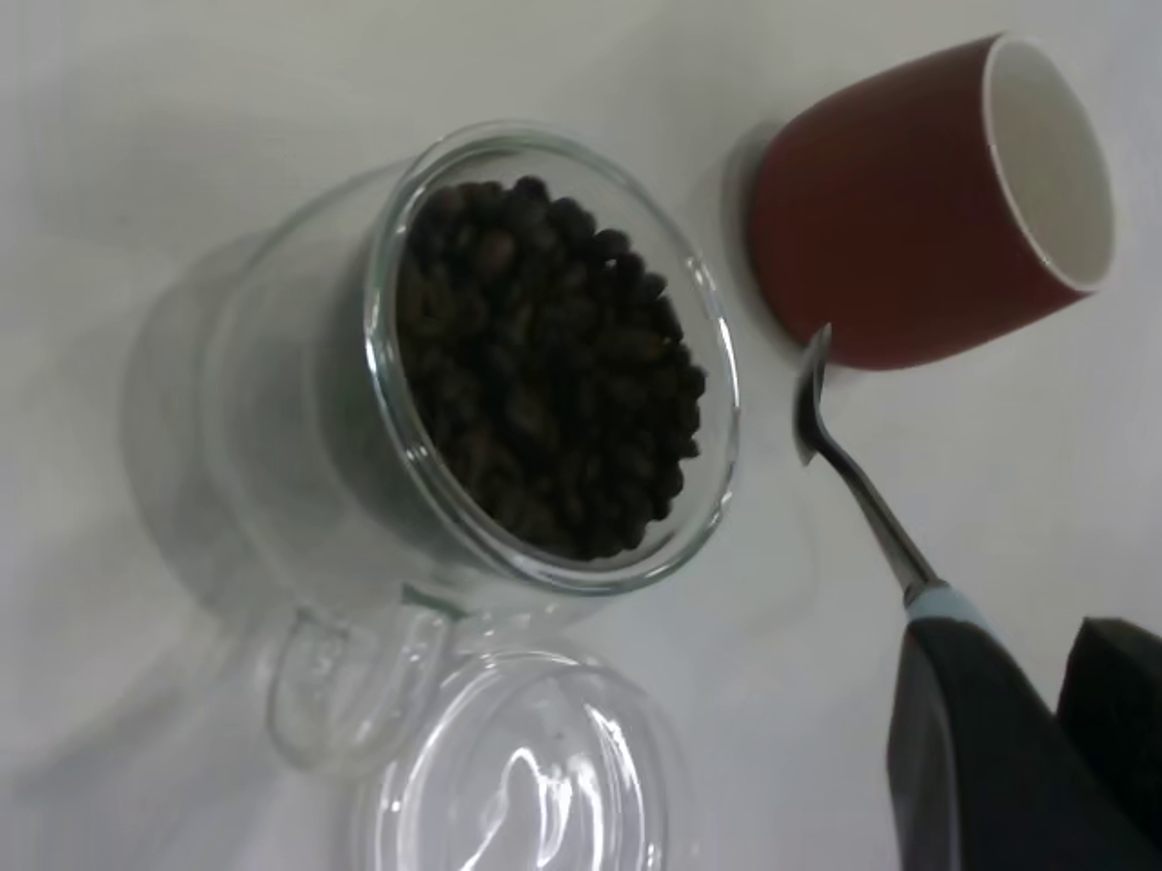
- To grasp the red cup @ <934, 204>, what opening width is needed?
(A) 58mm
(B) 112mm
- B
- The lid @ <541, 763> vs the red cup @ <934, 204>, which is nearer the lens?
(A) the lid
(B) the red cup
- A
